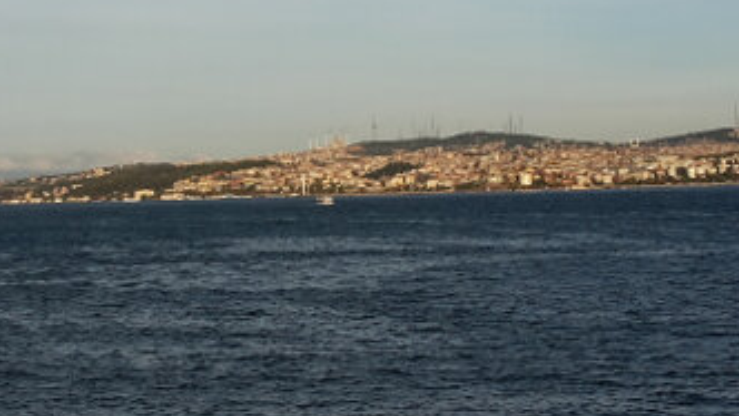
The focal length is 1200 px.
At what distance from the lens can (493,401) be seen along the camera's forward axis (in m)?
50.1

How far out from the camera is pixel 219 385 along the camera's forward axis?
53.9 metres

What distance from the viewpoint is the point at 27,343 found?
69.2m

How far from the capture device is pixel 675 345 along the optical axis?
214ft

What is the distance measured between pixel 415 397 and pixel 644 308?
117ft

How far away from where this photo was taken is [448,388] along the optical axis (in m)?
53.2

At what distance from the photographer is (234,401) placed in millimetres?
50239

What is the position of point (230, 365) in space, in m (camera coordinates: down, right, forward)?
(7.82, -6.92, 59.60)

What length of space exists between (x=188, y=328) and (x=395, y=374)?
22.4m

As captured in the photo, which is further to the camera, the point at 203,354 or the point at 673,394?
the point at 203,354

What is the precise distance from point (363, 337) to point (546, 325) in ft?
37.0

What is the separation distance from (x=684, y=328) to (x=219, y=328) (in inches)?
1067

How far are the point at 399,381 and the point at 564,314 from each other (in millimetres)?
26936

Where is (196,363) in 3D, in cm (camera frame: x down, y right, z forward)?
(786, -871, 6046)

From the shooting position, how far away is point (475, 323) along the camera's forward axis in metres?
75.2

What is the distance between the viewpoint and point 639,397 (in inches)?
2006

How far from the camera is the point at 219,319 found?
262ft

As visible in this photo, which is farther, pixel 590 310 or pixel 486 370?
pixel 590 310

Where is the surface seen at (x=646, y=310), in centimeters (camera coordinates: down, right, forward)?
(651, 1752, 8173)

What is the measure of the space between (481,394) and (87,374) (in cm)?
1899

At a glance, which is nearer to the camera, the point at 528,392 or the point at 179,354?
the point at 528,392

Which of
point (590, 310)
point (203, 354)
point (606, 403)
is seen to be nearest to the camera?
point (606, 403)

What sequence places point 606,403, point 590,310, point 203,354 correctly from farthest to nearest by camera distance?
point 590,310 → point 203,354 → point 606,403
